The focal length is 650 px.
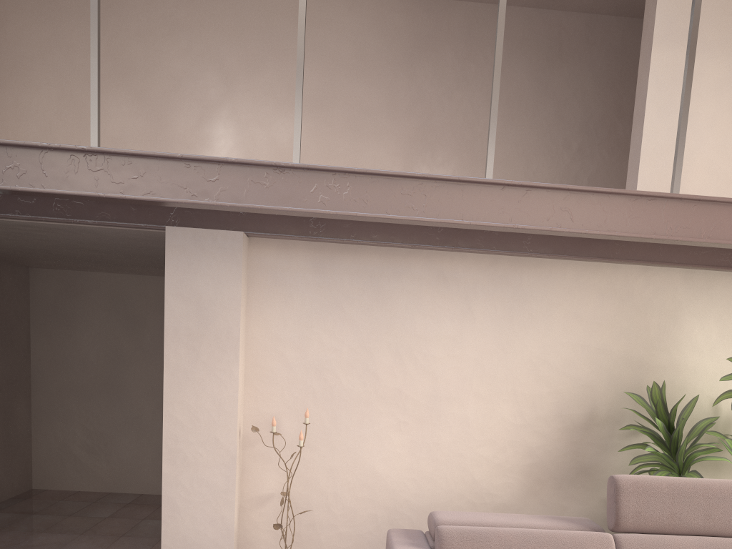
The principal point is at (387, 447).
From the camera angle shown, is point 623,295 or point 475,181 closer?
point 475,181

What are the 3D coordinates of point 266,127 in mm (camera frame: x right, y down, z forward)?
(-977, -2569, 5201)

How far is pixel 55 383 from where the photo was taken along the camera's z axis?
596 cm

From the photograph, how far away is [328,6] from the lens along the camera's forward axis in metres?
5.10

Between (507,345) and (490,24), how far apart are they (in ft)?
10.4

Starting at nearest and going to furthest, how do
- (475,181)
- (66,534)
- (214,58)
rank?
(475,181) → (66,534) → (214,58)

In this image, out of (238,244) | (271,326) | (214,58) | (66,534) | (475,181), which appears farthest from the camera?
(214,58)

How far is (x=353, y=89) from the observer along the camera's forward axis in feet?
17.1

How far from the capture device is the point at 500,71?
2.86m

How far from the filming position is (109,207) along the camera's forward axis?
3497 millimetres

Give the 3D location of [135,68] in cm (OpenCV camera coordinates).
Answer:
(-198, -298, 509)

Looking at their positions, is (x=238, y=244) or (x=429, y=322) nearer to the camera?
(x=238, y=244)

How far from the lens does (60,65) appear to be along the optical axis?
505 cm

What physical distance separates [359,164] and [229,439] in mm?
2925

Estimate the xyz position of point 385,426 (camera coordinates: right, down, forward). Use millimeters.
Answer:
(-13, -123, 3762)

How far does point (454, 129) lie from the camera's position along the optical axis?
17.3 ft

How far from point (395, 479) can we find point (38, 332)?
4021 millimetres

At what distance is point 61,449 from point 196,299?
341 cm

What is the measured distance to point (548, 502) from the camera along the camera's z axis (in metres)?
3.88

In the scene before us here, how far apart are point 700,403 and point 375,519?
205cm

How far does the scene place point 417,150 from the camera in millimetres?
5289

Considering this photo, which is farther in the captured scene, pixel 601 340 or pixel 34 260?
pixel 34 260

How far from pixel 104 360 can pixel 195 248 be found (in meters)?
3.04
